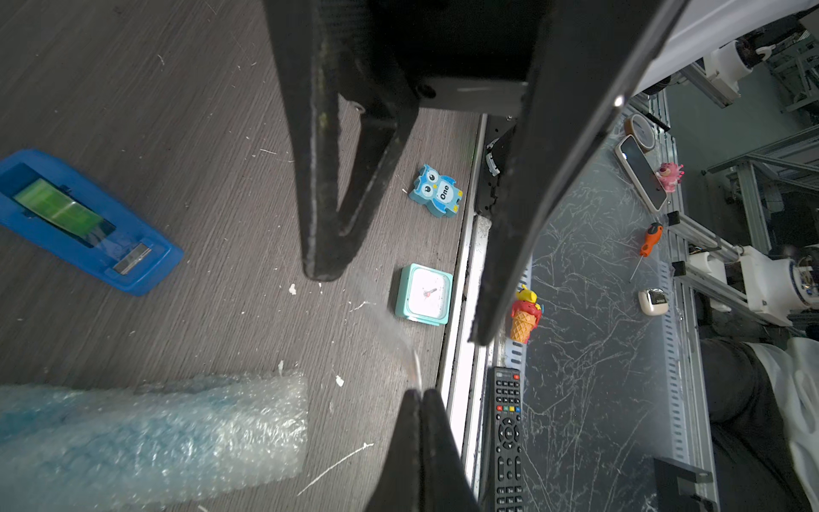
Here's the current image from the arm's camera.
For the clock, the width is seven centimetres.
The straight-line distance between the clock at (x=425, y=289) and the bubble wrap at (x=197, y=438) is twenty-three centimetres.
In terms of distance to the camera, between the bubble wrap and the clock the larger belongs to the clock.
